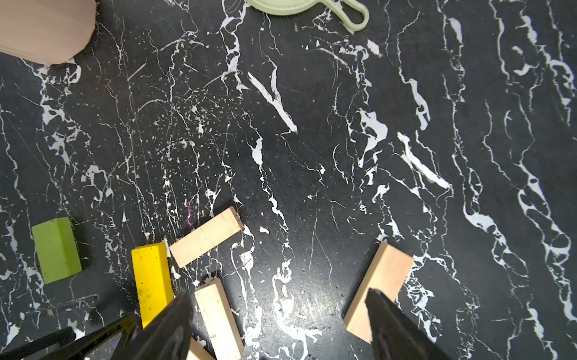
Query: Please report the distance between the lens and the surface at [484, 161]. I need it in centimeters.
Result: Roughly 22.9 cm
Query: Report the depth value at the surface at [425, 201]. I need it in centimeters.
Result: Roughly 22.9 cm
Query: For this image, is the surface at [194, 49] less than 46 cm away from the camera? Reply YES or NO.
Result: YES
